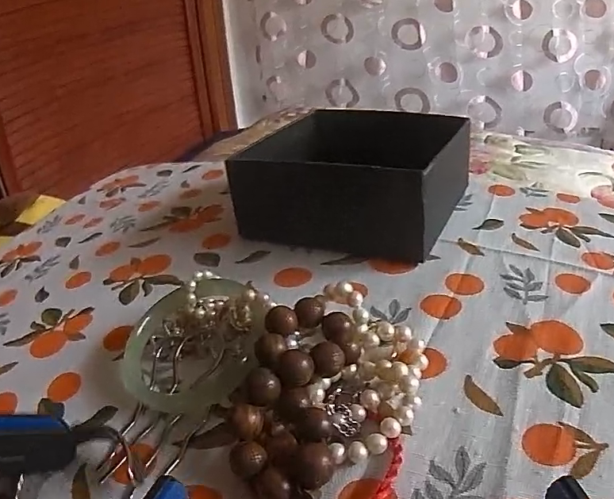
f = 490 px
What's the range from the camera to the open black box at x=350, y=183 in millimeters? -> 267 mm
Find the distance between pixel x=524, y=12 and the camera. (in millimeters) -> 1718 mm
Tell me the distance from the viewpoint to pixel x=66, y=11. (in millimeters) -> 915 mm
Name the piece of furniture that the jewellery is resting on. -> A table with a patterned cloth
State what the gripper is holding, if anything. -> Nothing that can be seen
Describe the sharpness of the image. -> Somewhat soft and grainy
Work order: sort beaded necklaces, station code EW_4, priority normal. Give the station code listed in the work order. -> The station code is EW_4.
